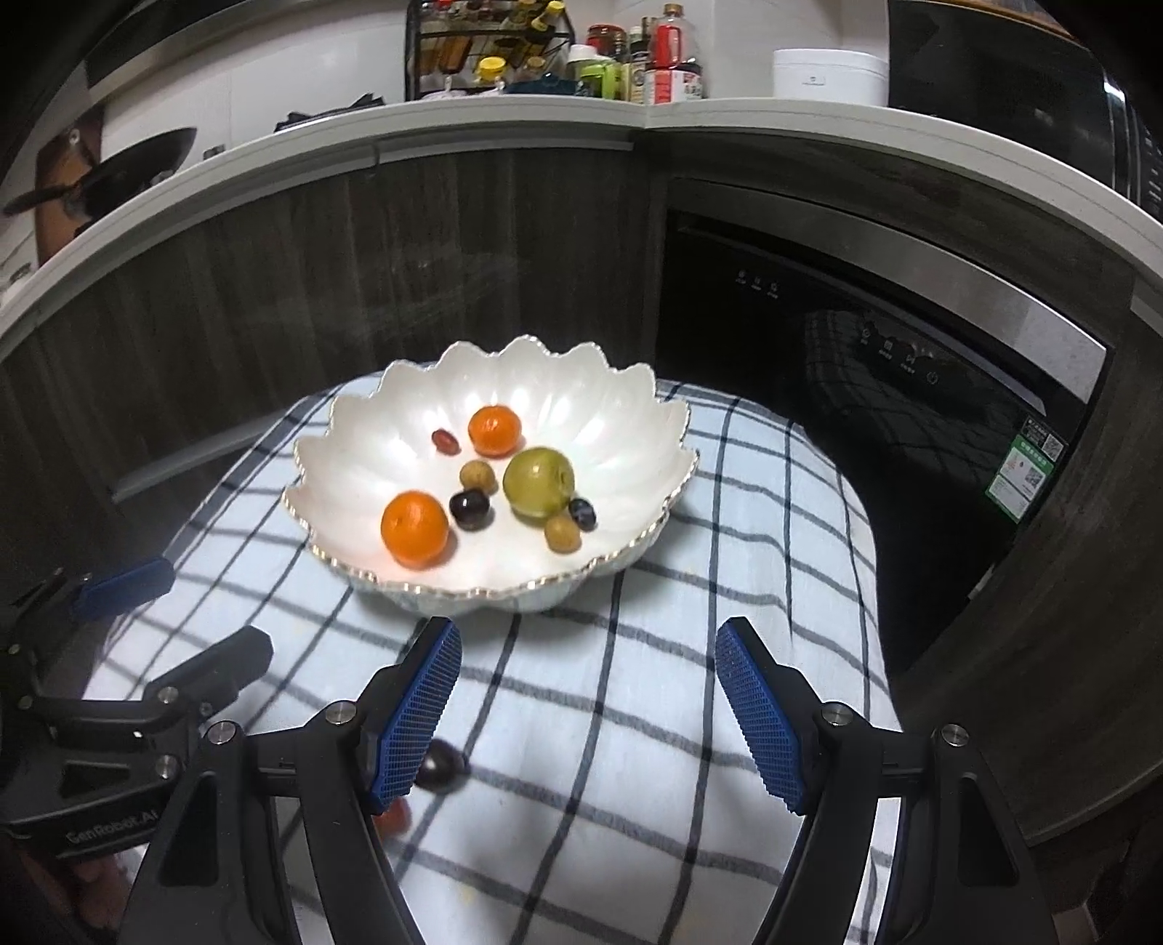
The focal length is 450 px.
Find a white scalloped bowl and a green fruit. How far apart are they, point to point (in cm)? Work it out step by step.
White scalloped bowl: at (583, 408), depth ≈ 38.1 cm
Green fruit: at (538, 477), depth ≈ 28.5 cm
Gap in the image plane ≈ 7.0 cm
Depth gap = 38.1 − 28.5 = 9.6 cm
Distance = √(gap in the image plane² + depth gap²) = √(7.0² + 9.6²) = 11.9 cm
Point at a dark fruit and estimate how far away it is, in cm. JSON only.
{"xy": [470, 507], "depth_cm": 29.3}
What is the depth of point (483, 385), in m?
0.396
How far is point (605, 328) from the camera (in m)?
0.699
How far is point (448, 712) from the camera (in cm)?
21.2
